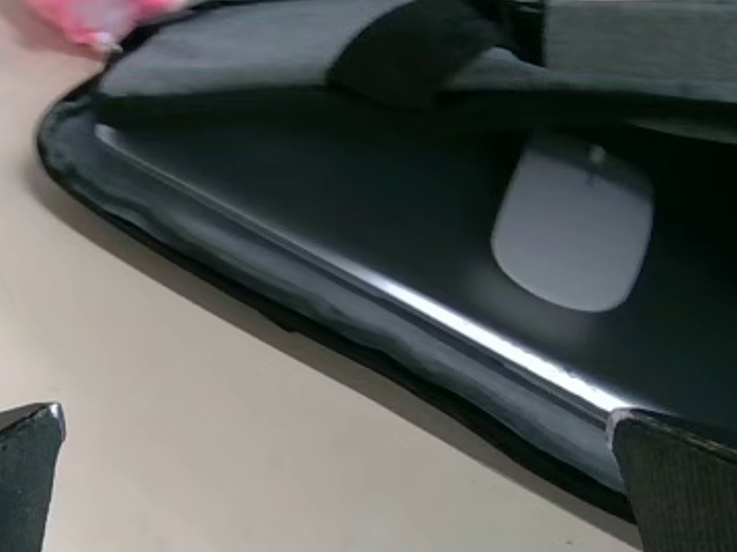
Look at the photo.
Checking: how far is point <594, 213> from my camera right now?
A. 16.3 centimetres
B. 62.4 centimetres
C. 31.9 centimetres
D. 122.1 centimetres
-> C.
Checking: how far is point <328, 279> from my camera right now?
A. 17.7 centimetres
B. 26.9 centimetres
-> B.
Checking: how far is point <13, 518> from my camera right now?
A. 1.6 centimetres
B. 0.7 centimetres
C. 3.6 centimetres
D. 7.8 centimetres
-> D.
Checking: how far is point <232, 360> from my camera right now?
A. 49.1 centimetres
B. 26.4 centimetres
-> B.
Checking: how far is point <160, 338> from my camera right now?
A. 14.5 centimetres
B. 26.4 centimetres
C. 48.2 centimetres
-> B.
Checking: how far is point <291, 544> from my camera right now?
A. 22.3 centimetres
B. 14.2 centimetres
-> A.
